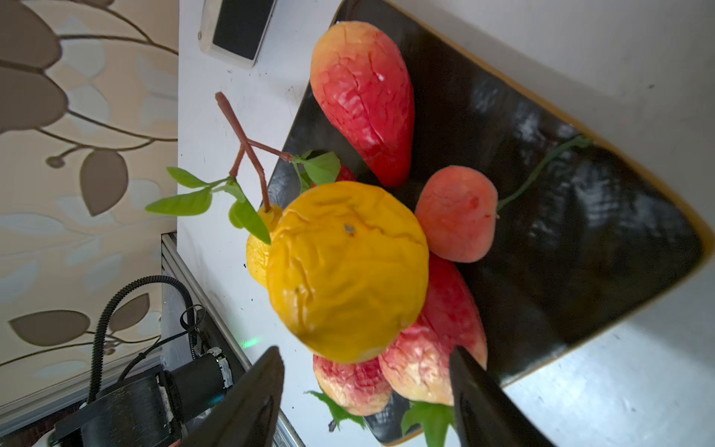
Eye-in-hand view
**Question:** Which is closer to the camera if you compare the spot at pixel (176, 143) and the orange-yellow fruit at (348, 271)?
**Answer:** the orange-yellow fruit at (348, 271)

**Question:** Which object has the greater depth, the spot at pixel (475, 99) or the spot at pixel (342, 228)?
**Answer:** the spot at pixel (475, 99)

**Question:** Distance of the black plate at (561, 239) from the lens? No need to be exact.
**Answer:** around 10 centimeters

**Question:** Find the distance between the spot at pixel (138, 308) and the camera. No need to be exact.
**Answer:** around 55 centimeters

**Question:** depth check: the spot at pixel (638, 189) vs the spot at pixel (151, 53), which is farther
**Answer:** the spot at pixel (151, 53)

**Question:** Guess how far the spot at pixel (312, 269) is from the lens. No need to be exact.
**Answer:** around 8 centimeters

